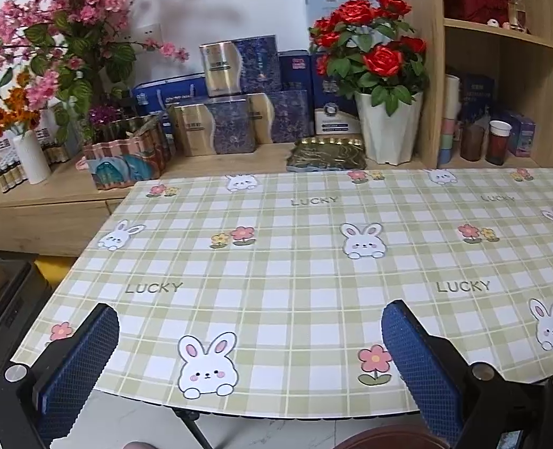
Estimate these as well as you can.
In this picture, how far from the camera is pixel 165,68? 100.7 centimetres
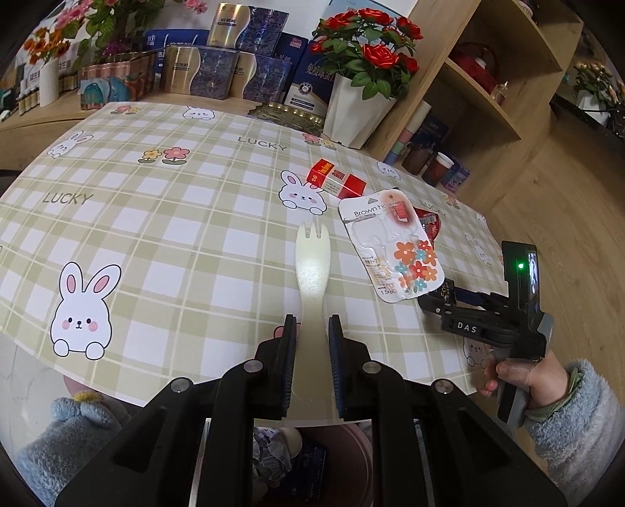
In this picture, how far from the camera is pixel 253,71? 56.0 centimetres
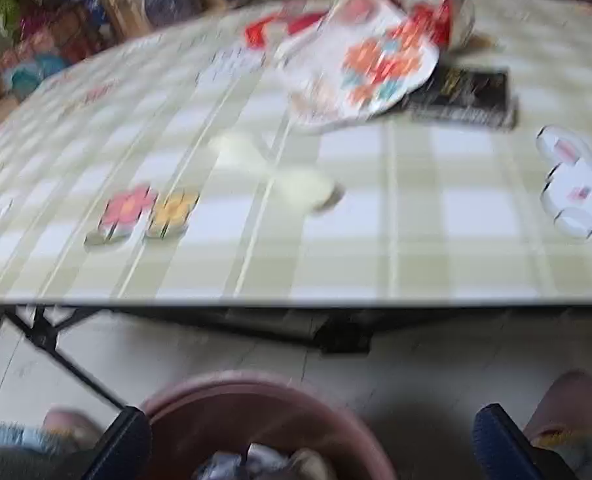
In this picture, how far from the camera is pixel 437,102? 22.5 centimetres
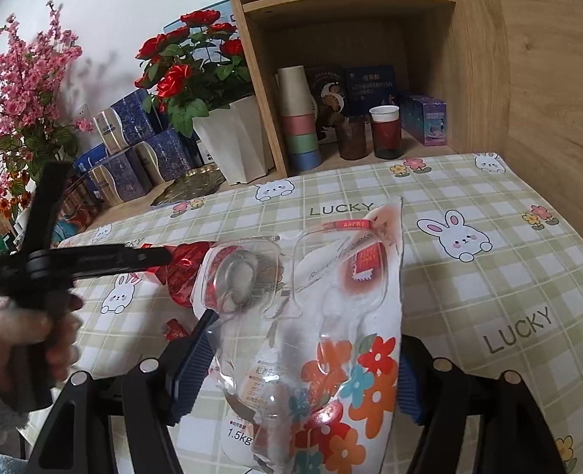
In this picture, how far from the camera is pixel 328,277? 11.1 centimetres
